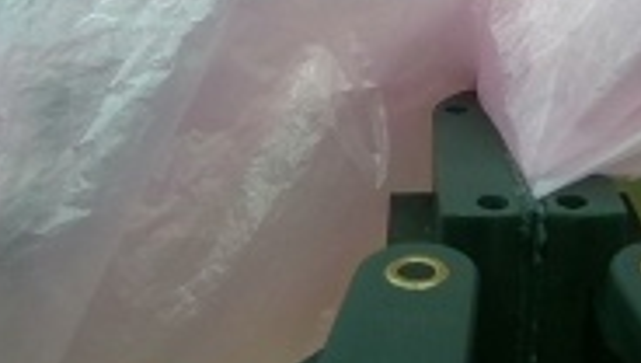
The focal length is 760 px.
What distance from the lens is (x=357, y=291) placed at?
2.98 inches

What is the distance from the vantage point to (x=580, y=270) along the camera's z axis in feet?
0.283

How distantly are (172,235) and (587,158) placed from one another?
7.6cm

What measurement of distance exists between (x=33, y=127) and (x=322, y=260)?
0.188ft

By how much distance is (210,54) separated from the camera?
13.9 cm

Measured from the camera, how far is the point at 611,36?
101 mm

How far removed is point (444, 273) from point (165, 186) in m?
0.075

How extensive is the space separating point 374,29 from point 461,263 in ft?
0.223

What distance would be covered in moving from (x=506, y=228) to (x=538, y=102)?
0.082 feet

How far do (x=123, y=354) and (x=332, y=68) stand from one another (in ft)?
0.208

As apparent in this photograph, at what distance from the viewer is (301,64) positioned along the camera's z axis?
0.456 feet

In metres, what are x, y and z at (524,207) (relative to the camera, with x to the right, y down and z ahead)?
(0.025, 0.003, 0.089)

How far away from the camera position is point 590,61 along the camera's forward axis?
0.101 metres

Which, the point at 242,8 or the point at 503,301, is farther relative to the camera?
the point at 242,8

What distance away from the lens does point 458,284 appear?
0.247 feet

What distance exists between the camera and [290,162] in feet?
0.452

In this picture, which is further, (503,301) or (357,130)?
(357,130)

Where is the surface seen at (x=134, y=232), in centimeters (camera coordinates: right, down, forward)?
(-3.2, 0.9, 14.1)

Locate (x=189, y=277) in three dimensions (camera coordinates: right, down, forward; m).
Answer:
(-0.022, 0.017, 0.141)

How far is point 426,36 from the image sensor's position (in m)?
0.134

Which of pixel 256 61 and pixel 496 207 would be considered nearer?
pixel 496 207
